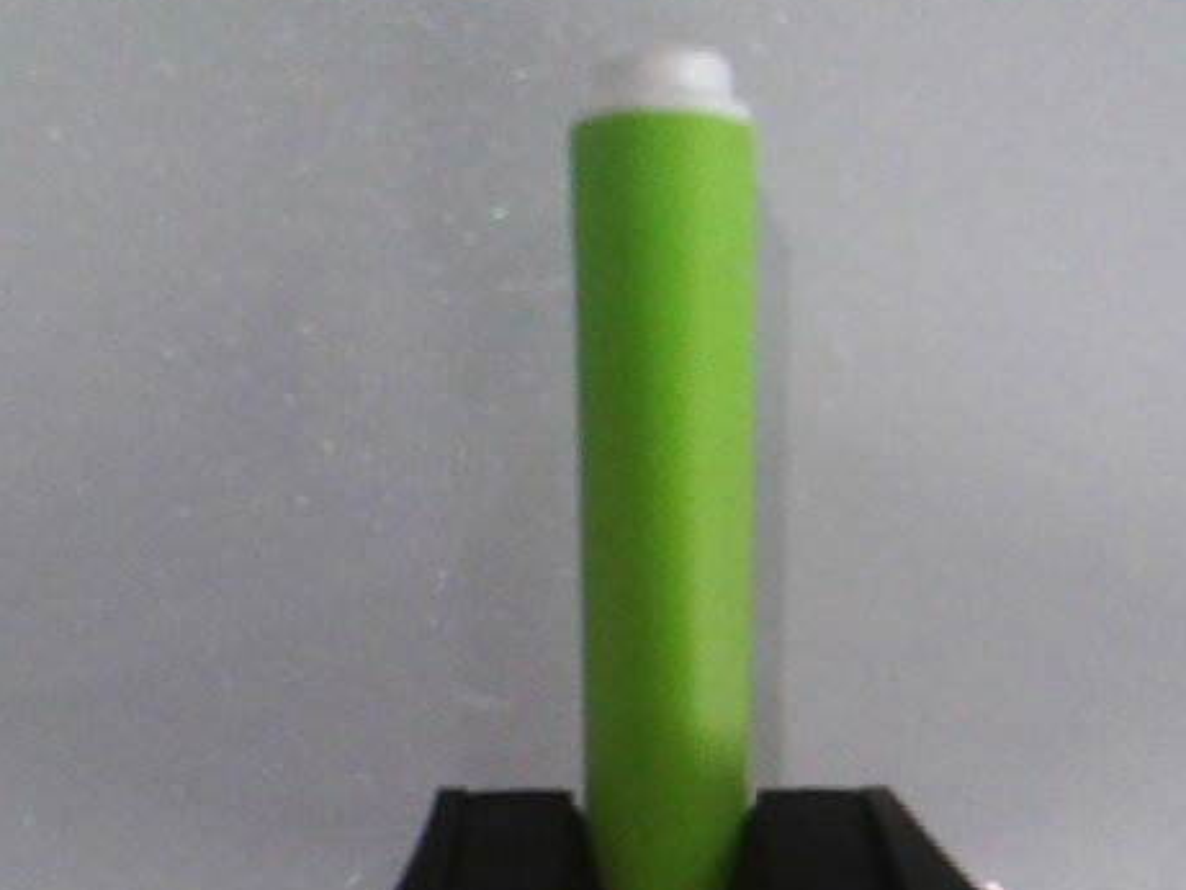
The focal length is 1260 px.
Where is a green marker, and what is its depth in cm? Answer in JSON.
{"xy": [667, 140], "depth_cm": 9.2}
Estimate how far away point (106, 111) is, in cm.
13.3
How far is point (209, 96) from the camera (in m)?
0.133
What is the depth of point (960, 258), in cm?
13.3
